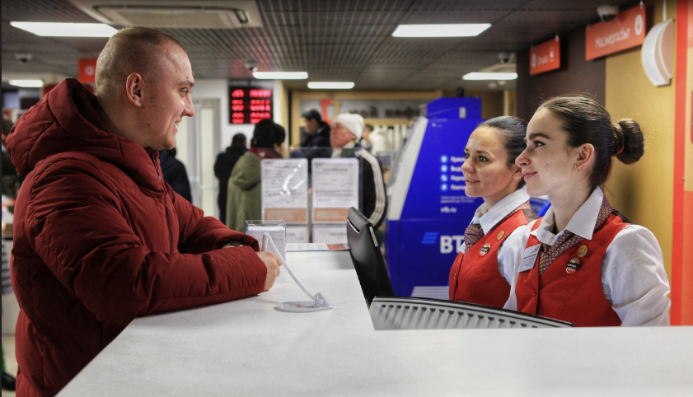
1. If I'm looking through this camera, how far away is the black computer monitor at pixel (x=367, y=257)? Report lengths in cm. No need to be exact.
226 centimeters
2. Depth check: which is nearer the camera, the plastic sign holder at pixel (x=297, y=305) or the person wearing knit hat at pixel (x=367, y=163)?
the plastic sign holder
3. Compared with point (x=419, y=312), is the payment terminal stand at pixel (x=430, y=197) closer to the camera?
no
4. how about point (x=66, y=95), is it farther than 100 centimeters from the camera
yes
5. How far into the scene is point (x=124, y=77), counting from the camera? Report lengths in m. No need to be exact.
2.15 meters
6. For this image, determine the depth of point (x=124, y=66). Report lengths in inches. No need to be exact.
84 inches
